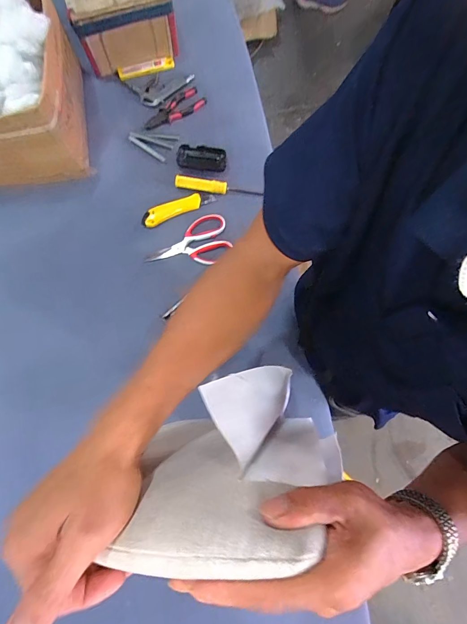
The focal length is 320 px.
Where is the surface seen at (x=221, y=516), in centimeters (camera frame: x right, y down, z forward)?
(-0.8, 13.3, 20.8)

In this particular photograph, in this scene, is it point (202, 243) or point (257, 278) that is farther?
point (202, 243)

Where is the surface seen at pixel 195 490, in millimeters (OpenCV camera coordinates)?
(-28, 130, 234)

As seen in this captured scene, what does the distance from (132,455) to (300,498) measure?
122 mm

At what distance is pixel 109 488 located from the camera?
0.214 m

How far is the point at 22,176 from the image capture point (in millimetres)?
680

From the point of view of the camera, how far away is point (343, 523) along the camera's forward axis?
0.210 metres

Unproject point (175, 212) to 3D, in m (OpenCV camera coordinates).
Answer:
(-0.127, -0.220, 0.707)

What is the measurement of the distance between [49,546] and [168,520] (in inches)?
2.71

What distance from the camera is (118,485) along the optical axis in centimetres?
21.8

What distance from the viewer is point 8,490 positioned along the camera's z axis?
0.739m

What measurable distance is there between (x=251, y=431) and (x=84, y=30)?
0.865 meters

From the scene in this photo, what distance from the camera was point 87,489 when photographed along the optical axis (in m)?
0.208

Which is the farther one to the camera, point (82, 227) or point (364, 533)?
point (82, 227)

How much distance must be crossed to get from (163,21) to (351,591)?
37.32 inches

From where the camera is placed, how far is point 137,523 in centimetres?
21.2

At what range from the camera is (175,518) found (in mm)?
209

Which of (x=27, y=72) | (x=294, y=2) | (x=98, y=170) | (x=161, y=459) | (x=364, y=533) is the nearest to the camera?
(x=364, y=533)

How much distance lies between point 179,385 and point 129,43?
0.809 m

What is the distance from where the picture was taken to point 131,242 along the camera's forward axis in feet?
2.328

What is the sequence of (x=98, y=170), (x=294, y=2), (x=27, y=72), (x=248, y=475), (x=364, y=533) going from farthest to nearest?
1. (x=294, y=2)
2. (x=98, y=170)
3. (x=27, y=72)
4. (x=248, y=475)
5. (x=364, y=533)

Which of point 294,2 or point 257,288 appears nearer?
point 257,288

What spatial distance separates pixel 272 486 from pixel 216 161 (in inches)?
26.84
